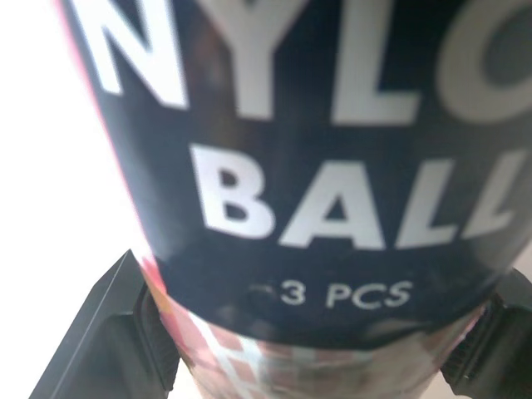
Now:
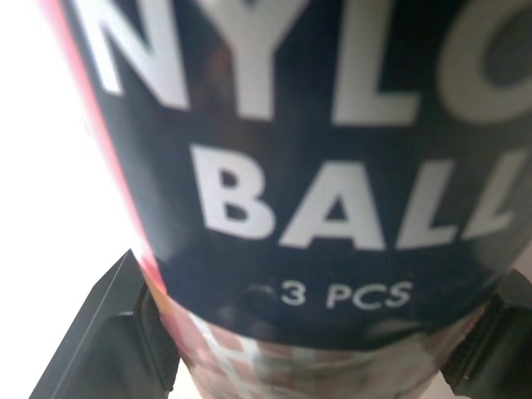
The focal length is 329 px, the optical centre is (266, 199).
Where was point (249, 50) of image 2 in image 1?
moved
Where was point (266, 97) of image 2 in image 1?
moved
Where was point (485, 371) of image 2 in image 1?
on the gripper
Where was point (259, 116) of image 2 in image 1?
moved
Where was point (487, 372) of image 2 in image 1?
on the gripper
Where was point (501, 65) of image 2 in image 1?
on the gripper
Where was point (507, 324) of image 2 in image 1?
on the gripper
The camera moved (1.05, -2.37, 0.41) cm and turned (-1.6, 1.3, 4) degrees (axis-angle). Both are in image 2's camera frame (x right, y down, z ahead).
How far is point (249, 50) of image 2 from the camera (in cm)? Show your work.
Match in image 1: it moved, so can't triangulate
Depth ≈ 3.2 cm
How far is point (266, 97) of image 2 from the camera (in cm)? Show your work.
Match in image 1: it moved, so can't triangulate
Depth ≈ 3.4 cm
